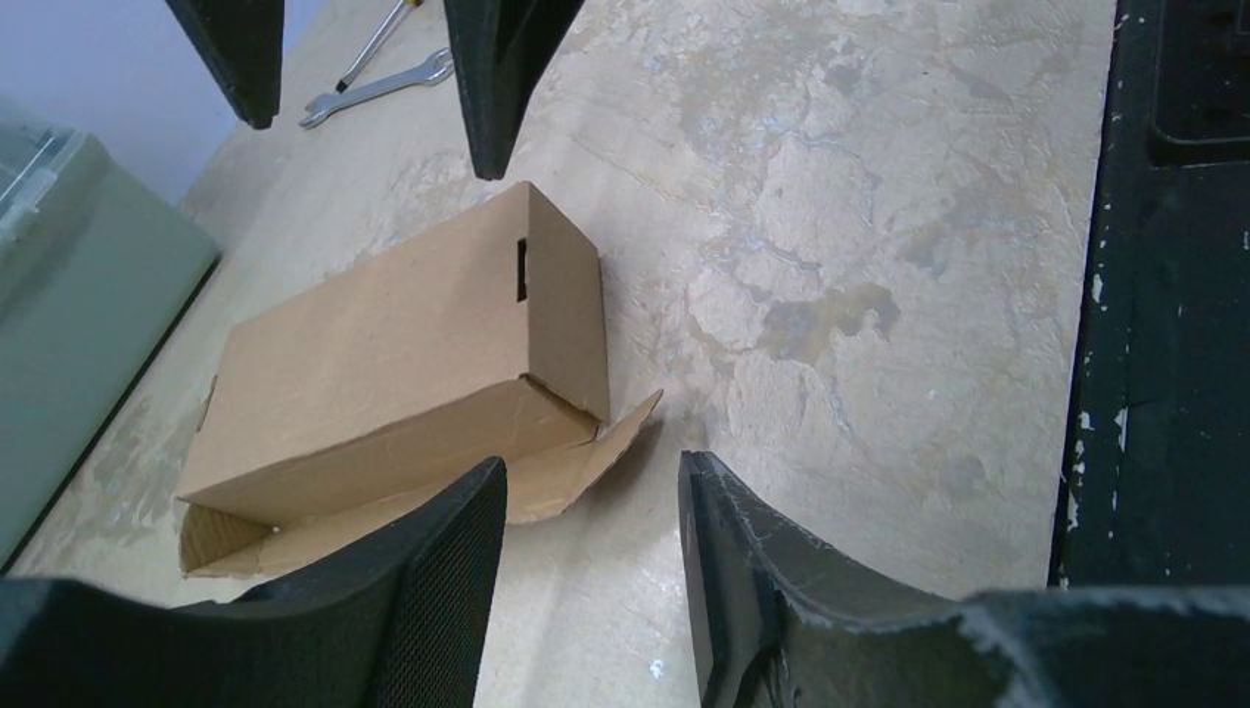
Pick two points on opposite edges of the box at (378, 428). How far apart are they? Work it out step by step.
Physical size ≈ 19.8 cm
Opposite edges: (183, 525), (602, 317)
Size in pixels = sqrt((602 - 183)^2 + (525 - 317)^2) = 468 px
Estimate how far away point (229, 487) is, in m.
0.26
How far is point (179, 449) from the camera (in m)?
0.38
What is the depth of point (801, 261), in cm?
24.2
